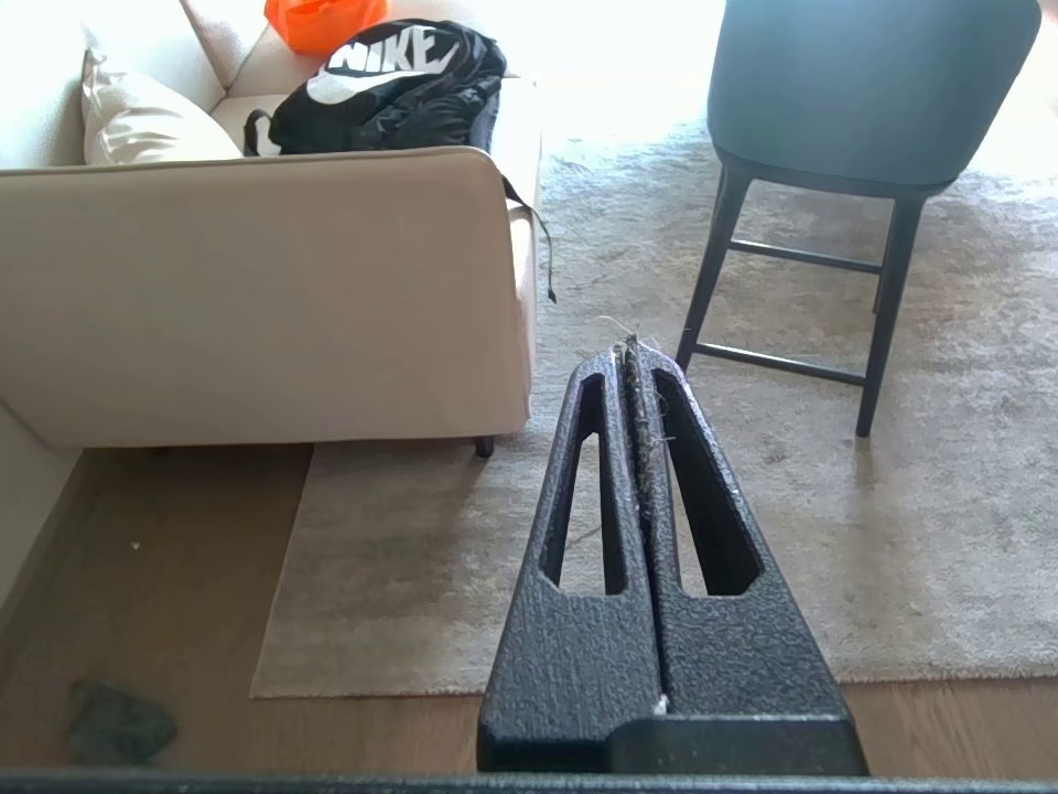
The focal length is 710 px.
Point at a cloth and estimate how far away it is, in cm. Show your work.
Location: (118, 722)
Edges: (69, 721), (179, 730)
Size in pixels = sqrt((179 - 69)^2 + (730 - 721)^2) = 110 px
True size: about 17.4 cm
Depth = focal length * true size / size in pixels = 710 * 17.4 / 110 = 112.3 cm
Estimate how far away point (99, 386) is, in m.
1.097
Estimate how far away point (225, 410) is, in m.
1.149
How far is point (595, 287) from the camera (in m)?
1.655
